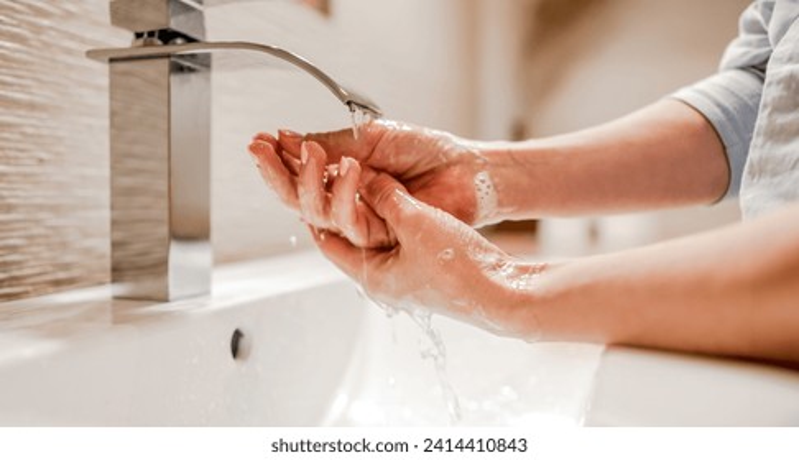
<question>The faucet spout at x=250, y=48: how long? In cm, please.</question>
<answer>19.0 centimetres</answer>
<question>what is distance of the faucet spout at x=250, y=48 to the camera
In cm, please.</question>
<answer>66.1 centimetres</answer>
